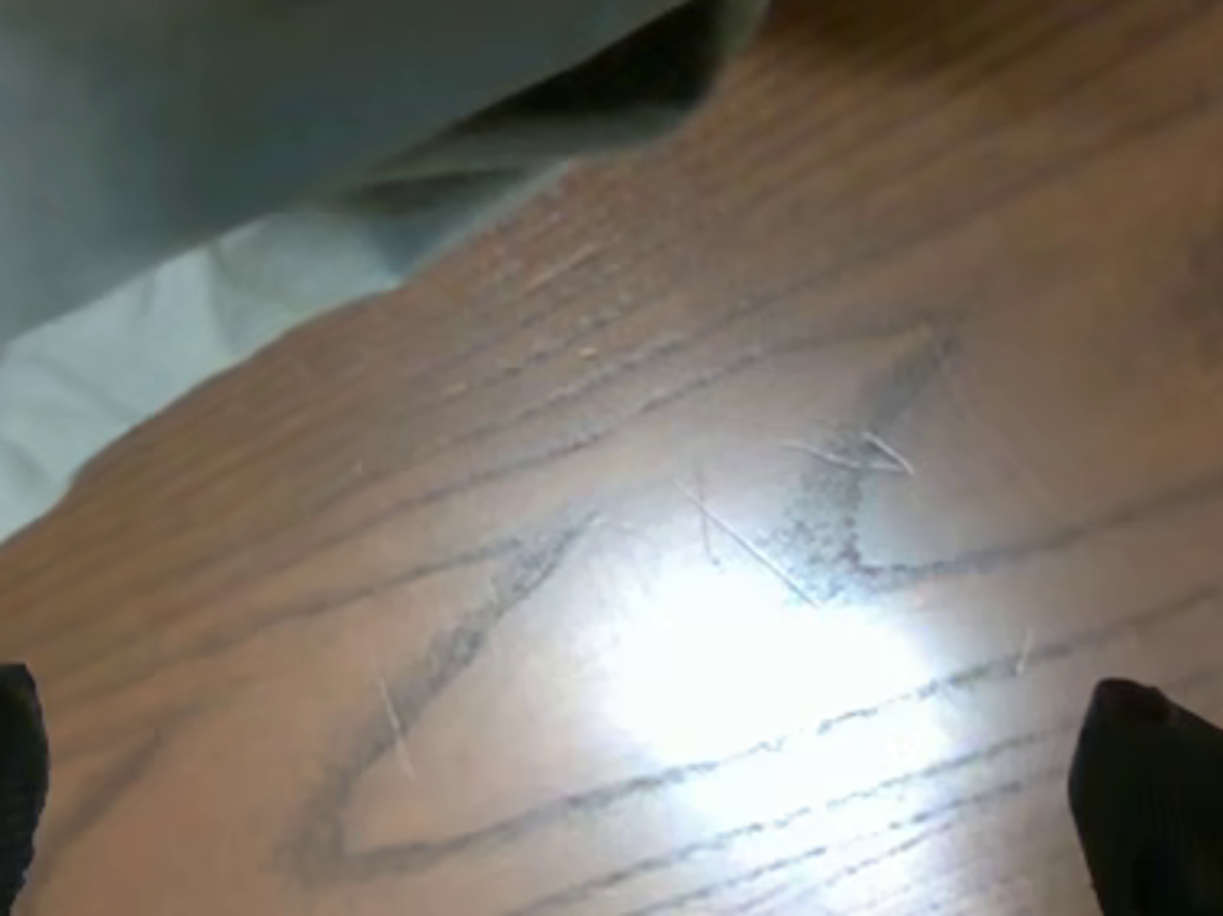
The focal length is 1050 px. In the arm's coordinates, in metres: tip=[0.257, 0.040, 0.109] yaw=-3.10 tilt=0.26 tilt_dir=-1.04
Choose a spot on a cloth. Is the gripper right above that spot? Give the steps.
Cloth: pixel (40, 85)
Going straight down, the gripper lands at: (637, 427)
Gap right in the picture ≈ -0.074 m
Gap up in the picture ≈ 0.063 m
Picture right, in the arm's axes = (cos(yaw), sin(yaw)) = (cos(-3.10), sin(-3.10)) = (-0.999, -0.042)
Picture up, in the arm's axes = (-sin(yaw), cos(yaw)) = (0.042, -0.999)
Move = gap right · picture right + gap up · picture up = -0.074 · (-0.999, -0.042) + 0.063 · (0.042, -0.999) = (0.077, -0.060) m
New position = tip + move = (0.257, 0.040) + (0.077, -0.060) = (0.334, -0.020) m
Distance to move = √(0.077² + (-0.060)²) = 0.098 m
Lined up (within 0.02 m)? 0.098 ≥ 0.02, so no
